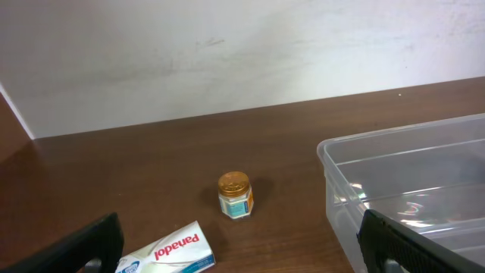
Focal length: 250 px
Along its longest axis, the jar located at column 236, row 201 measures 6.0 centimetres.
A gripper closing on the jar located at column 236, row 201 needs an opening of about 4.3 centimetres.
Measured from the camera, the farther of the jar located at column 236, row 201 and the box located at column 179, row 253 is the jar.
